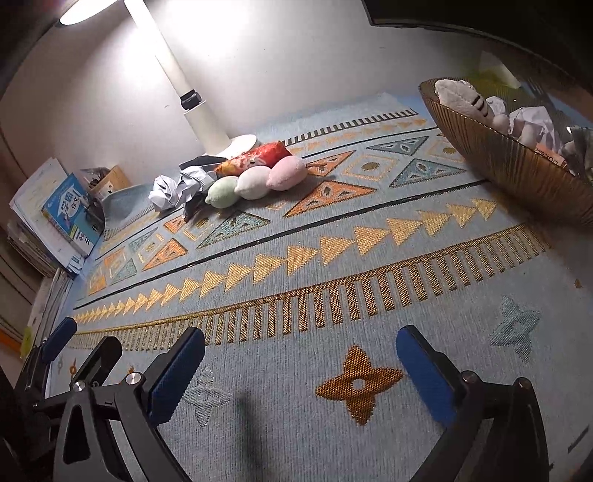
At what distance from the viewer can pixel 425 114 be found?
0.254 m

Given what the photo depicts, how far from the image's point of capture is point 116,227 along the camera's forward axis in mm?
409

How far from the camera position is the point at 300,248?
173 millimetres

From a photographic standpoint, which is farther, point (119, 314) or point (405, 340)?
point (119, 314)

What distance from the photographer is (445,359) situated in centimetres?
6.9

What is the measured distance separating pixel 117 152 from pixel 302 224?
1.704 feet

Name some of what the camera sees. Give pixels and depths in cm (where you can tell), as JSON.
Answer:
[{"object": "red-orange snack packet", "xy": [256, 158], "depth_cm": 22.7}, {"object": "white lamp", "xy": [208, 122], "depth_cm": 30.8}, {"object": "gold ribbed basket", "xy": [512, 163]}]

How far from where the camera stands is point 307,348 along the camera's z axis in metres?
0.125

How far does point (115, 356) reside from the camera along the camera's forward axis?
106 millimetres

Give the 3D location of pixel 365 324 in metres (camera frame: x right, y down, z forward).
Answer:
(0.037, 0.035, 0.122)

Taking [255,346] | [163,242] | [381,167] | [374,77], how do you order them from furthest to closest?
[374,77] → [163,242] → [381,167] → [255,346]

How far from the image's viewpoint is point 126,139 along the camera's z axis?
350 mm

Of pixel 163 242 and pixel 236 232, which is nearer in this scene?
pixel 236 232

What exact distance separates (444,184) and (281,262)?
0.157 meters

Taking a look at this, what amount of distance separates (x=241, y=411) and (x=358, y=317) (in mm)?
89

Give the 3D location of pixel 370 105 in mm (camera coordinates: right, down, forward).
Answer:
(125, -277, 319)

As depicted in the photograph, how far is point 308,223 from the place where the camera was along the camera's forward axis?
0.614ft

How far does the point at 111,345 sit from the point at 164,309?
0.080 metres
